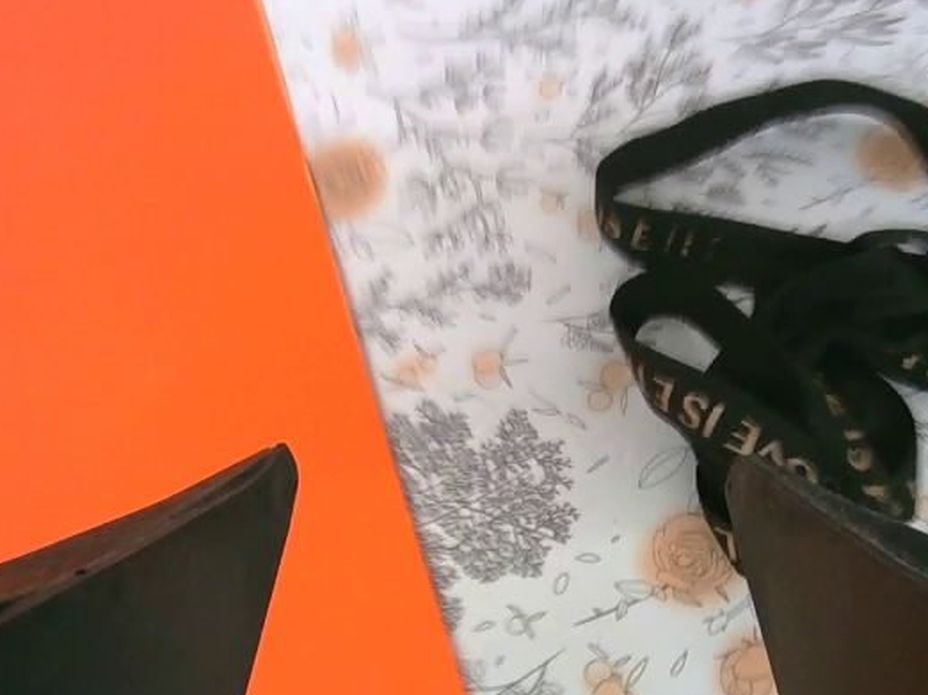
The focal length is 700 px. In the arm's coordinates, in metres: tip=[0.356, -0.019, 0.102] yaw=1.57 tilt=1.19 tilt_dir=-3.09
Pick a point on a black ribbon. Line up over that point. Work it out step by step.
Black ribbon: at (818, 336)
Where the gripper would land: (547, 522)
Gap right in the picture ≈ 0.094 m
Gap up in the picture ≈ 0.060 m
Picture right, in the arm's axes = (cos(yaw), sin(yaw)) = (cos(1.57), sin(1.57)) = (0.001, 1.000)
Picture up, in the arm's axes = (-sin(yaw), cos(yaw)) = (-1.000, 0.001)
Move = gap right × picture right + gap up × picture up = 0.094 × (0.001, 1.000) + 0.060 × (-1.000, 0.001) = (-0.060, 0.094) m
Target = tip + move = (0.356, -0.019) + (-0.060, 0.094) = (0.296, 0.075) m
Distance to move = √((-0.060)² + 0.094²) = 0.112 m
Already lined up (within 0.02 m)? 0.112 ≥ 0.02, so no
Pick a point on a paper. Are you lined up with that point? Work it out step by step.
Paper: at (121, 256)
Where the gripper would land: (547, 522)
Gap right in the picture ≈ -0.177 m
Gap up in the picture ≈ 0.110 m
Picture right, in the arm's axes = (cos(yaw), sin(yaw)) = (cos(1.57), sin(1.57)) = (0.001, 1.000)
Picture up, in the arm's axes = (-sin(yaw), cos(yaw)) = (-1.000, 0.001)
Move = gap right × picture right + gap up × picture up = -0.177 × (0.001, 1.000) + 0.110 × (-1.000, 0.001) = (-0.110, -0.177) m
Target = tip + move = (0.356, -0.019) + (-0.110, -0.177) = (0.246, -0.196) m
Distance to move = √((-0.110)² + (-0.177)²) = 0.208 m
Lined up (within 0.02 m)? 0.208 ≥ 0.02, so no
